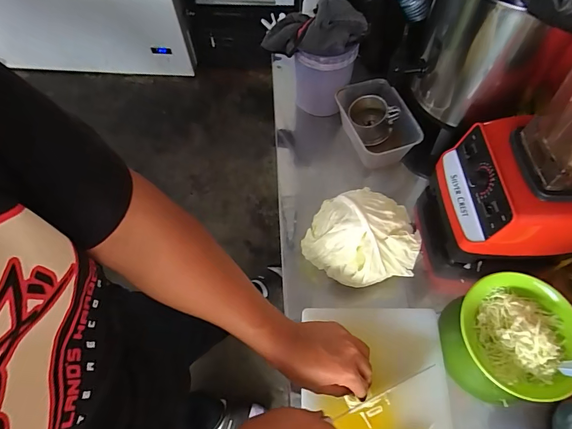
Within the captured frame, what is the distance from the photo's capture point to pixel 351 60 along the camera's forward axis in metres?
0.656

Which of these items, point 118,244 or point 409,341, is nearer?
point 118,244

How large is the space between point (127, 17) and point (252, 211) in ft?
3.191

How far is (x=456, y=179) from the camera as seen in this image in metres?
0.570

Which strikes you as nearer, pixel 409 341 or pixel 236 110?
pixel 409 341

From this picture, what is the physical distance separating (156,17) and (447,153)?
58.90 inches

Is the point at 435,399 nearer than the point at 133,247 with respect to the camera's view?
No

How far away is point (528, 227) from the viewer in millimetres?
474

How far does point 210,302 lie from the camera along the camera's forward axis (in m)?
0.388

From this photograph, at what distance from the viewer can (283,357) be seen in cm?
43.6

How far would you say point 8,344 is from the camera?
24.2 centimetres

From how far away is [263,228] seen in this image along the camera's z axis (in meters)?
1.494

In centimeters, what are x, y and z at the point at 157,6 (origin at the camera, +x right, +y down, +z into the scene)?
(-52.8, -86.0, 156.1)

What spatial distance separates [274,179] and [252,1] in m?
0.813

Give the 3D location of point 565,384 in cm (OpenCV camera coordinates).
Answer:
(36.9, 22.5, 44.7)

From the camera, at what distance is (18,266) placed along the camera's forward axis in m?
0.239

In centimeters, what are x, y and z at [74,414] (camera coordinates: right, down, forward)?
(-16.1, 15.4, 29.5)

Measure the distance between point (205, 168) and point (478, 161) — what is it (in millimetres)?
1286

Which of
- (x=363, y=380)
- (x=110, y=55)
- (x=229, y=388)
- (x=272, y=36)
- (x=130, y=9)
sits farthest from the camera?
(x=110, y=55)

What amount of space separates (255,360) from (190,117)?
119.3cm

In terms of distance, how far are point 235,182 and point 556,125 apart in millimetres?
1299

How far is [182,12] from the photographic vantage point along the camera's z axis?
1.622 metres

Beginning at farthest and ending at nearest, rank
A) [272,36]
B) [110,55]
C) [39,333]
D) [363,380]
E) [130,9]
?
[110,55] → [130,9] → [272,36] → [363,380] → [39,333]
